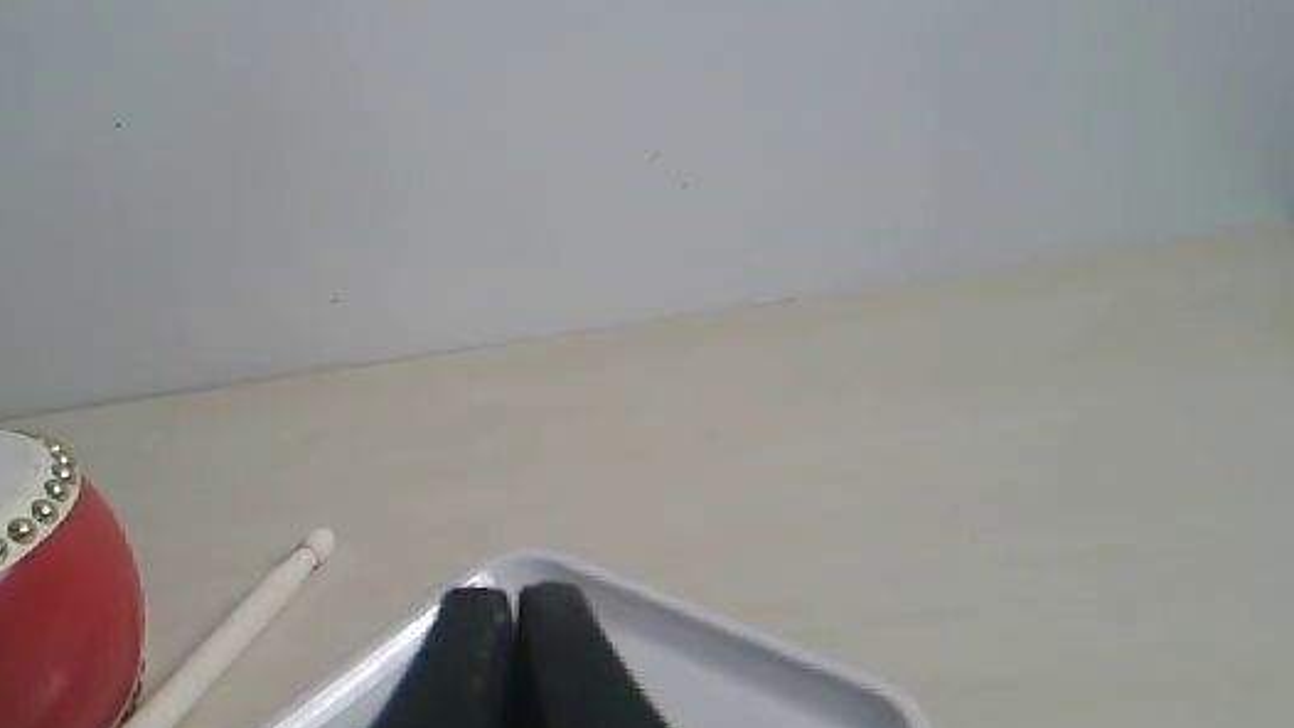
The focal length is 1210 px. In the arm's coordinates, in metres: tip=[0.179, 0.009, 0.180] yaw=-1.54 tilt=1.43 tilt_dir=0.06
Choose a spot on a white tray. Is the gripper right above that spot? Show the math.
White tray: pixel (803, 719)
Going straight down, the gripper lands: below the image
Error right in the image ≈ 0.063 m
Error up in the image ≈ 0.203 m
Image right, in the arm's axes = (cos(yaw), sin(yaw)) = (cos(-1.54), sin(-1.54)) = (0.031, -1.000)
Image up, in the arm's axes = (-sin(yaw), cos(yaw)) = (1.000, 0.031)
Move = error right * image right + error up * image up = 0.063 * (0.031, -1.000) + 0.203 * (1.000, 0.031) = (0.205, -0.057) m
New position = tip + move = (0.179, 0.009) + (0.205, -0.057) = (0.384, -0.048) m
Length of the move = sqrt(0.205^2 + (-0.057)^2) = 0.213 m
Lined up (within 0.02 m)? 0.213 >= 0.02, so no
